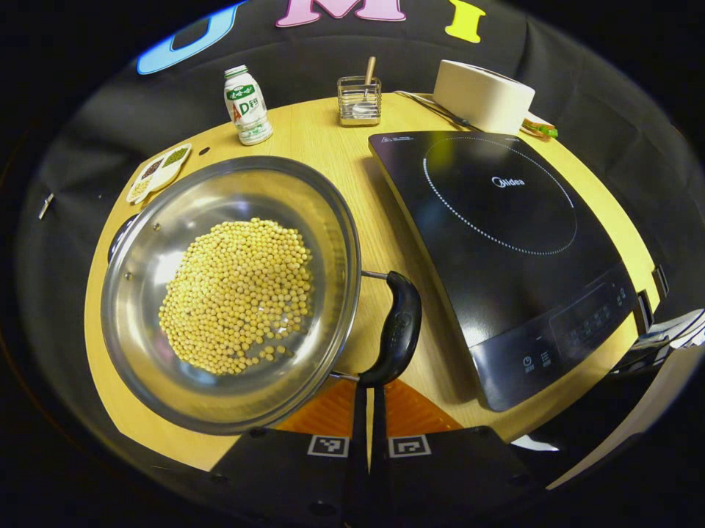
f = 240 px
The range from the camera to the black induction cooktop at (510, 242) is 175 millimetres.
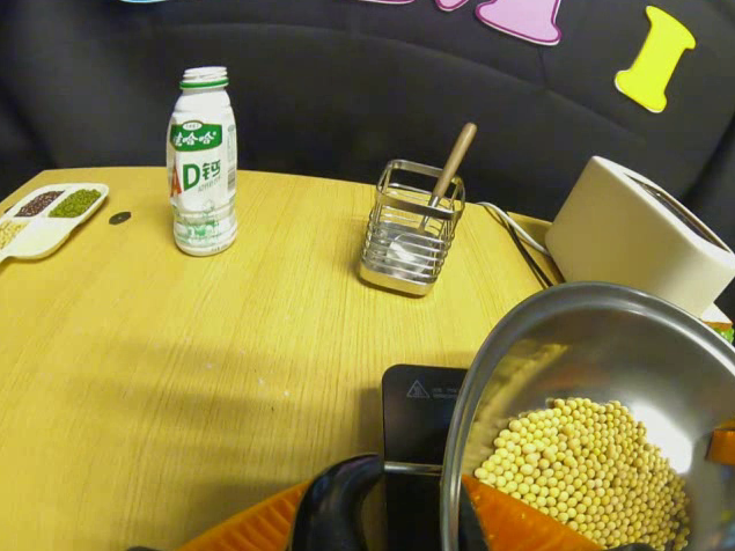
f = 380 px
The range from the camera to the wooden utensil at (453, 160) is 343 millimetres.
